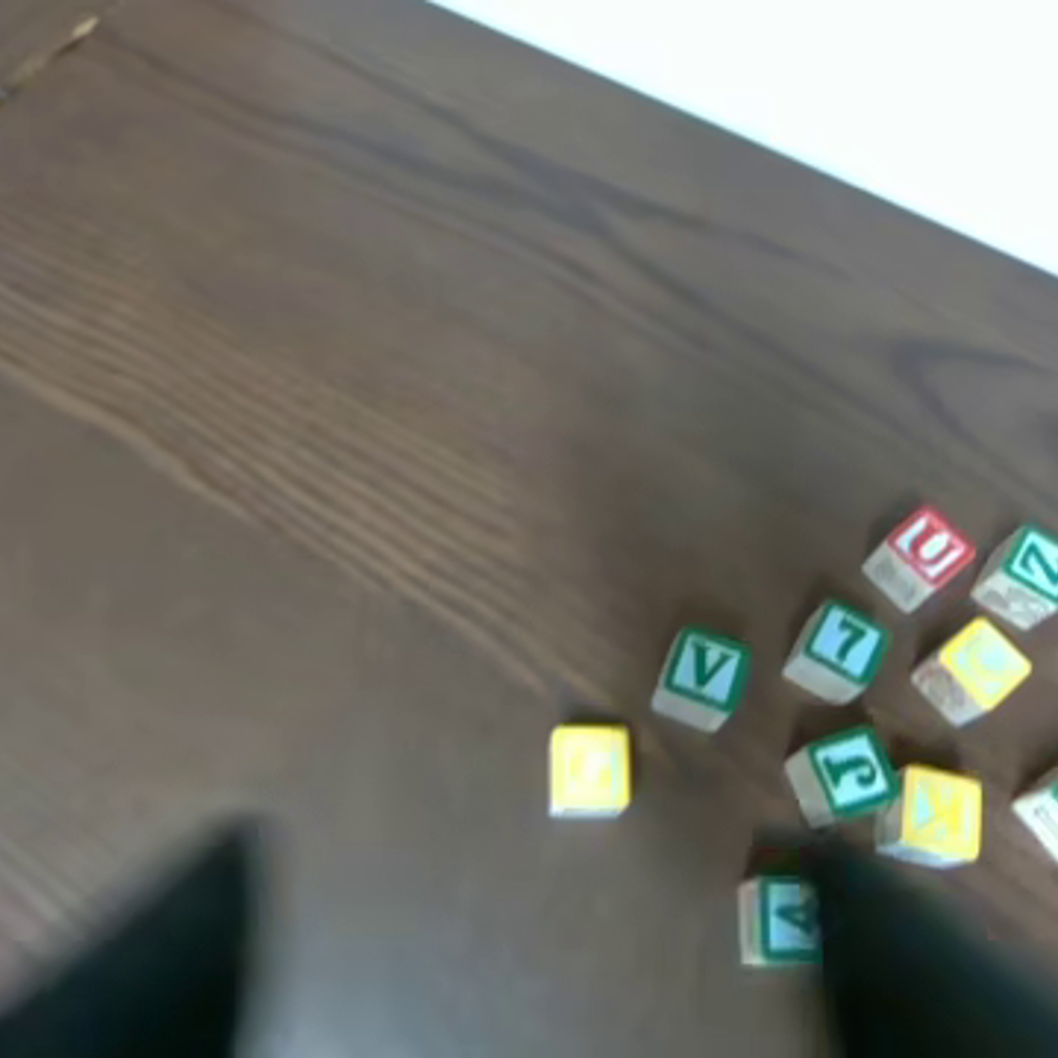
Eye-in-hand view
Prompt: To move the yellow cube at (586, 745) onto the spot of the yellow-faced wooden cube at (971, 674) by the shortest path, which way does it go in the image, right or left?
Response: right

Prompt: If the picture were mirrored vertically, on which side of the yellow-faced wooden cube at (971, 674) would the yellow cube at (586, 745) show up, right or left?
Response: left

